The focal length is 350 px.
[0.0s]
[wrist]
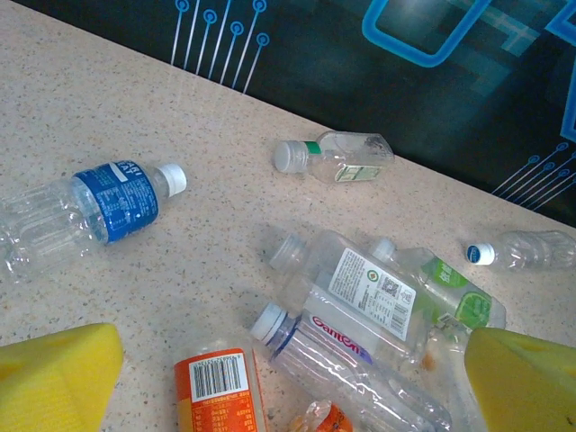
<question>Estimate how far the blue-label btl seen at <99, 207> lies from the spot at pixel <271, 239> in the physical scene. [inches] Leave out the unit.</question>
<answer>7.0</answer>
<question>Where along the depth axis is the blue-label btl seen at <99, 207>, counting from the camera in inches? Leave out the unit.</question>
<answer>10.4</answer>
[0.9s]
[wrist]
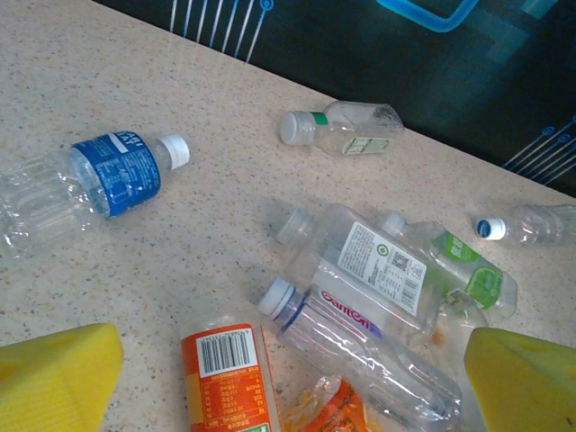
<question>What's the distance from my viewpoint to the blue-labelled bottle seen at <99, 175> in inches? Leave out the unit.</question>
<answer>10.0</answer>
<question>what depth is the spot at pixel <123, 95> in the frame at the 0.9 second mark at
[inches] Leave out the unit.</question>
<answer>15.1</answer>
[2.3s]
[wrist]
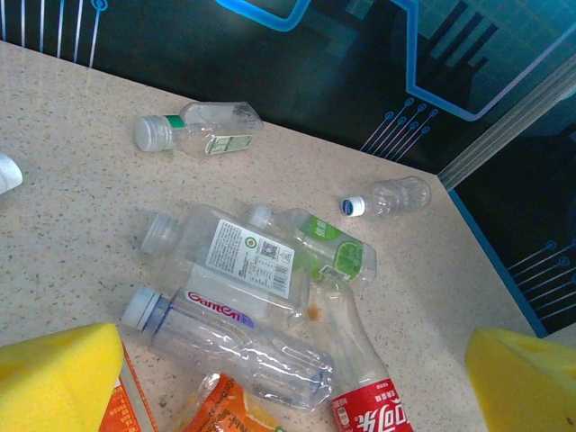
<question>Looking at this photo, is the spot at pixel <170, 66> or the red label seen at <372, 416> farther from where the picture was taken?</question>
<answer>spot at pixel <170, 66></answer>
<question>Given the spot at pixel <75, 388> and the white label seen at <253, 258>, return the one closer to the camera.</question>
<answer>spot at pixel <75, 388></answer>
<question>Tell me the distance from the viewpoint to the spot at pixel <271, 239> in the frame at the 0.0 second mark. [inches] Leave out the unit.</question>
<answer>15.3</answer>
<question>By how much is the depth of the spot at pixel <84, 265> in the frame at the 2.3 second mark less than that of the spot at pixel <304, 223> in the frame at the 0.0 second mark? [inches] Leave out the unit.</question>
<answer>4.6</answer>
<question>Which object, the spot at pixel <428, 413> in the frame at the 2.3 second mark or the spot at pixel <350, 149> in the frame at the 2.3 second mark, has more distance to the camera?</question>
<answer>spot at pixel <350, 149> in the frame at the 2.3 second mark</answer>
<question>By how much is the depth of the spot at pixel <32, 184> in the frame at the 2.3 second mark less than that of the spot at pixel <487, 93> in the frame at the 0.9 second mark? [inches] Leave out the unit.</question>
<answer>8.1</answer>
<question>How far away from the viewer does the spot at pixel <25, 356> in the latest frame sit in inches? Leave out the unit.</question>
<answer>2.8</answer>
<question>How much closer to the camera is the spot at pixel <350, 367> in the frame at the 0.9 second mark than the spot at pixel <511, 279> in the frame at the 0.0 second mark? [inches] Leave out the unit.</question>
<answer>9.8</answer>
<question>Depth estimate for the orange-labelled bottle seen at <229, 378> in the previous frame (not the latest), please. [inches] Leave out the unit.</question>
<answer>8.5</answer>
